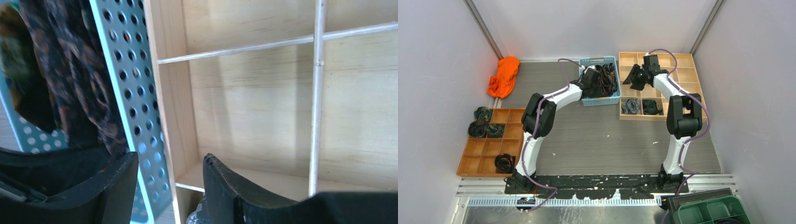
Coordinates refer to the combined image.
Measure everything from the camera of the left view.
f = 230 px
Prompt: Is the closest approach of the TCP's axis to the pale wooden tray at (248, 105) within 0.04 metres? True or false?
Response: False.

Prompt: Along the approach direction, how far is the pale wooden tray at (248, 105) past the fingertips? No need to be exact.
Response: 6 centimetres.

